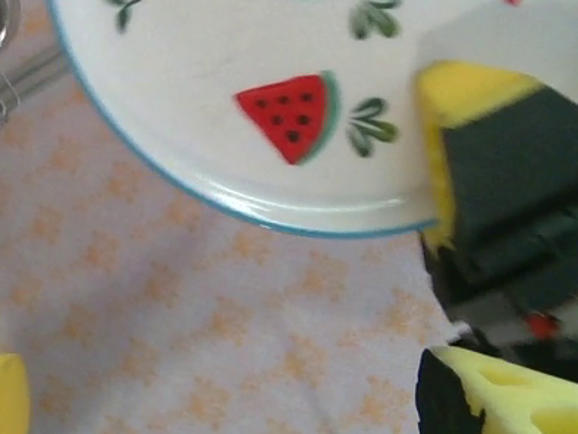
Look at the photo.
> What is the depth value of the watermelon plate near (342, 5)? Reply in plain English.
8.0 inches, roughly.
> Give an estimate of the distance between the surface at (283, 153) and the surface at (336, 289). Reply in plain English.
roughly 18.1 inches
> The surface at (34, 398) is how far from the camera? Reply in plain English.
28.0 inches or so.
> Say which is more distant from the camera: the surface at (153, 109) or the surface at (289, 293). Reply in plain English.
The surface at (289, 293) is the more distant one.
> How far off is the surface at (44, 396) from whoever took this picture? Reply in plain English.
27.9 inches, roughly.
